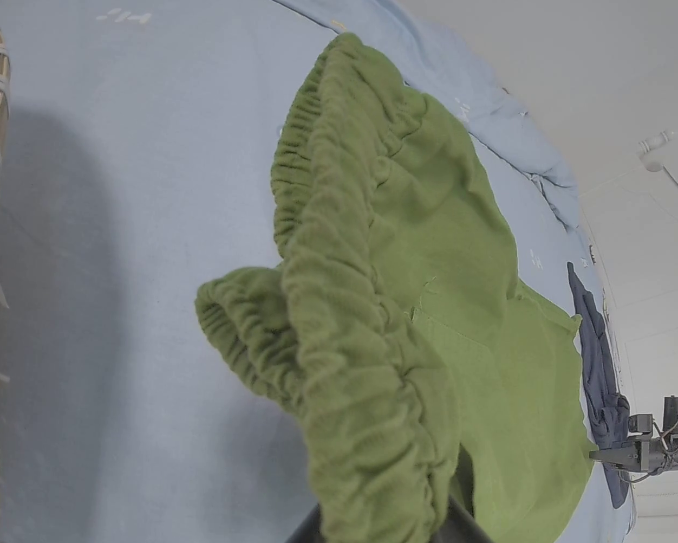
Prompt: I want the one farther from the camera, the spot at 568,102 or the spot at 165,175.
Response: spot at 568,102

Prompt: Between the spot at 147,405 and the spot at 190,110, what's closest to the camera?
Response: spot at 147,405

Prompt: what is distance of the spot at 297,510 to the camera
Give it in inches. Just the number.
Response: 4

